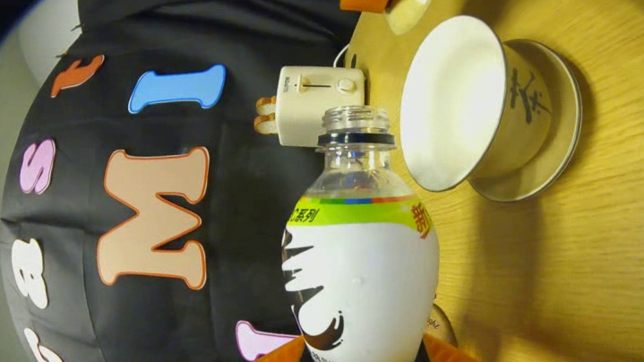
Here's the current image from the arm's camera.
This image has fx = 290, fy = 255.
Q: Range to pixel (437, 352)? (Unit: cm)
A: Close to 9.7 centimeters.
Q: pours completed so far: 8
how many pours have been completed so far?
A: 8 pours
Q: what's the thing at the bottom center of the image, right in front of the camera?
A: an open plastic bottle
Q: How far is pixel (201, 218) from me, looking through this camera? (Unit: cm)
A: Its depth is about 62.8 centimeters.
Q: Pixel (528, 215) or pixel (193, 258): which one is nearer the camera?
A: The nearer one is pixel (528, 215).
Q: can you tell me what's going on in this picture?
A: a sideways view of an open plastic bottle held near a cup on a saucer, with a small toaster on a wooden table and a black cloth covered in colorful letters behind.
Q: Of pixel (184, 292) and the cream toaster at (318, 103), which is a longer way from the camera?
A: Pixel (184, 292) sits farther back.
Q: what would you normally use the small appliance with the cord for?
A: it's a toaster, so it's for browning slices of bread.
